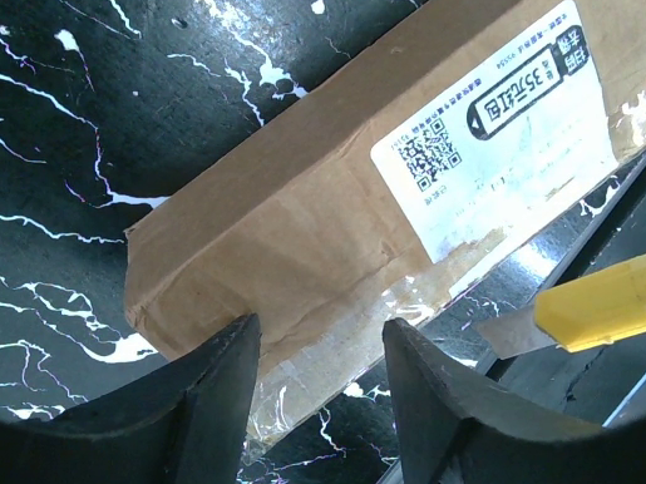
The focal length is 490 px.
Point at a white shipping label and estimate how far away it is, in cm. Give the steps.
Position in the image: (512, 141)
Endpoints: (410, 222), (597, 80)
Size in the image = sqrt((597 - 410)^2 + (222 - 80)^2) = 235 px
True size: about 7.5 cm
Depth = focal length * true size / size in the image = 490 * 7.5 / 235 = 15.6 cm
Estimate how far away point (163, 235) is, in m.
0.156
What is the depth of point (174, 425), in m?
0.077
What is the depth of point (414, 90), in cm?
13.6
